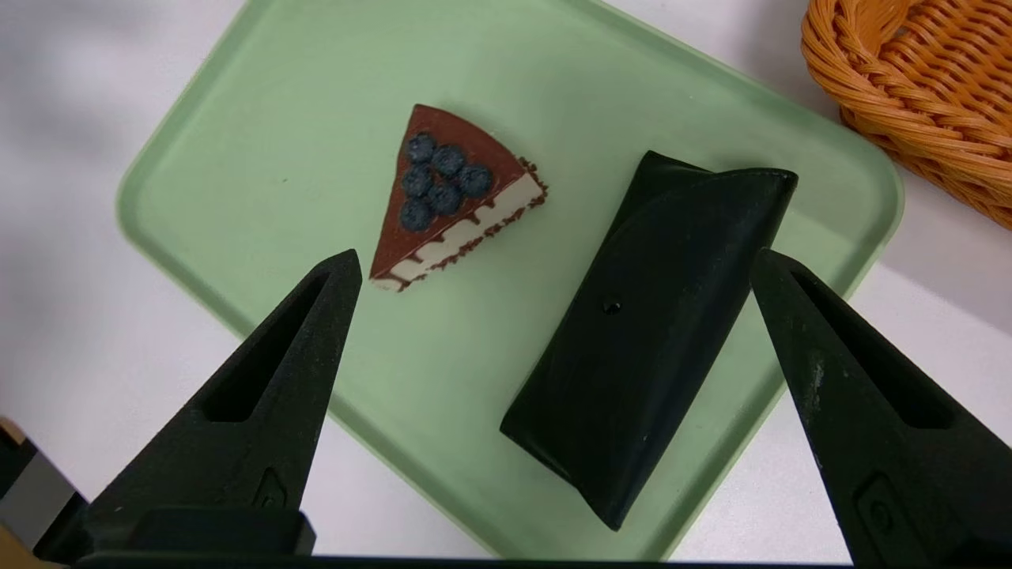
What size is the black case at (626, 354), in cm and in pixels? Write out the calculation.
Actual size ≈ 15.4 cm
Opposite edges: (562, 476), (725, 172)
Size in the image = sqrt((725 - 562)^2 + (476 - 172)^2) = 345 px
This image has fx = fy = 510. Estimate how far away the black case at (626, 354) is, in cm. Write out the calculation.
Depth = focal length * actual size / size in the image = 510 * 15.4 / 345 = 22.8 cm
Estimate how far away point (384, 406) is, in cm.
27.9
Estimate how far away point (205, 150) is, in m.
0.323
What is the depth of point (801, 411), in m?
0.096
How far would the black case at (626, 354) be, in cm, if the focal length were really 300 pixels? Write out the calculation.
Depth = focal length * actual size / size in the image = 300 * 15.4 / 345 = 13.4 cm
